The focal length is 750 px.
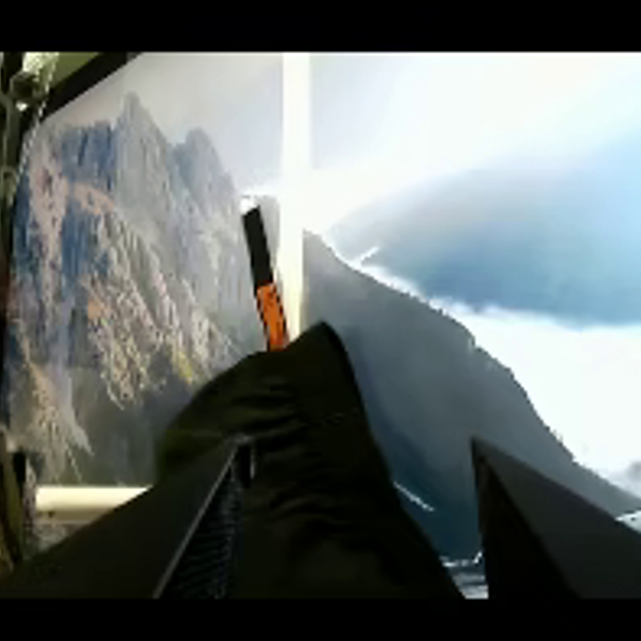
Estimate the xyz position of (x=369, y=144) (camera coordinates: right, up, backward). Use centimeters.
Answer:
(4.1, 14.9, -65.0)

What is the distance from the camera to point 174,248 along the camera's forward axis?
2.664ft

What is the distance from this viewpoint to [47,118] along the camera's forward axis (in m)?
1.05

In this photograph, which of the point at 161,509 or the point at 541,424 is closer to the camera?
the point at 161,509

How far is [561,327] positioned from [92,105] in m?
0.70

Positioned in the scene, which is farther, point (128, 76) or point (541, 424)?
point (128, 76)

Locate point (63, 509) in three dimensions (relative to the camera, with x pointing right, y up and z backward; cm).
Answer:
(-31.1, -22.8, -87.5)

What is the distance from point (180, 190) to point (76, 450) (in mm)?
339

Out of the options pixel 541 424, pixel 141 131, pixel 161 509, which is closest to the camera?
pixel 161 509

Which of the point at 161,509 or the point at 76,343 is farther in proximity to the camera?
the point at 76,343

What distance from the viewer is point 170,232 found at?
0.82 m

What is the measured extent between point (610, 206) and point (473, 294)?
0.355 feet

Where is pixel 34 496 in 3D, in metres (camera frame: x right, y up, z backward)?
(-0.370, -0.227, -0.934)

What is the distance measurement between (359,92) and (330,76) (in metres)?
0.04

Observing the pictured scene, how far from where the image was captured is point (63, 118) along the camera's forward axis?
101.7 cm

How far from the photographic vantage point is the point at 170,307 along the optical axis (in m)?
0.80

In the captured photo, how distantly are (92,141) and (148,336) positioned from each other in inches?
11.90

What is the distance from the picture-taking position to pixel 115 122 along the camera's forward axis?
928mm

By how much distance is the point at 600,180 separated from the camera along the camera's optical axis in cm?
51.5

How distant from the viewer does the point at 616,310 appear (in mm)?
492

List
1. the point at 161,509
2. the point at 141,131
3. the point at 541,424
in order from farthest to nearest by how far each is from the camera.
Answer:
the point at 141,131 → the point at 541,424 → the point at 161,509

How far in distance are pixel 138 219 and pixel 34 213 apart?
0.867 ft

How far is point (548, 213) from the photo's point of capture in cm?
53.4
